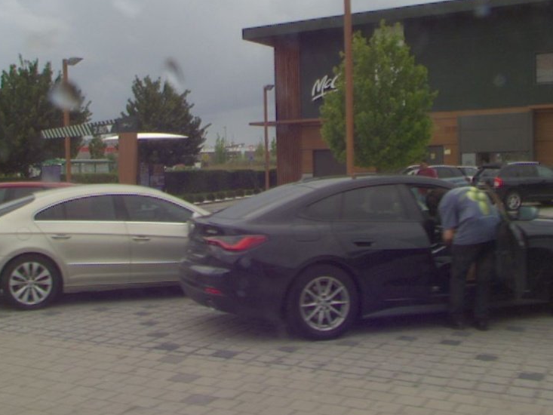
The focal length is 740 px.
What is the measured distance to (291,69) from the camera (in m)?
43.5

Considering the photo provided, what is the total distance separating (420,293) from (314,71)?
36.8 meters

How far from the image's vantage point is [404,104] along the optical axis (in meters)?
18.8

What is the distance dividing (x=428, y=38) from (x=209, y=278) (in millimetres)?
35487

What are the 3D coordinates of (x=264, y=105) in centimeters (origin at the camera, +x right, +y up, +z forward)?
(-71, 536, 4041)

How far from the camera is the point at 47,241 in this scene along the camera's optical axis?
27.8 feet

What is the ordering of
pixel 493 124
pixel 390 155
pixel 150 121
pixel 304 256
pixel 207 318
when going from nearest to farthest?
pixel 304 256, pixel 207 318, pixel 390 155, pixel 493 124, pixel 150 121

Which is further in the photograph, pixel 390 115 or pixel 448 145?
pixel 448 145

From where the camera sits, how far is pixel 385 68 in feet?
62.0

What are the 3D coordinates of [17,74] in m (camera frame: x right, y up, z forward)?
(-11.98, 5.90, 33.33)

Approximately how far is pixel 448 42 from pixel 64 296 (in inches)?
1318

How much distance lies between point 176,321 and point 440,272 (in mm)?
2701

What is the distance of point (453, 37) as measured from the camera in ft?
129

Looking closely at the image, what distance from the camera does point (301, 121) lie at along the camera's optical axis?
137ft

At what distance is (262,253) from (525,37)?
3458 centimetres

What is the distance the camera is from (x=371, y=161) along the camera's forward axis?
63.9 ft

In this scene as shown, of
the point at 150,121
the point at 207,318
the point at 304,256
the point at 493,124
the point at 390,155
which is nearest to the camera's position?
the point at 304,256

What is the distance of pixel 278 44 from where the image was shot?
43822mm

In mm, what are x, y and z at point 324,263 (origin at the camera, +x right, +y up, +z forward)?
(441, -508, 7009)

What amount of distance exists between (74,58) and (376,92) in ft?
46.0

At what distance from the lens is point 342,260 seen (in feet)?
22.0

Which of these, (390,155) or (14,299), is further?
(390,155)

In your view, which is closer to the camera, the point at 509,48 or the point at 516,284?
the point at 516,284
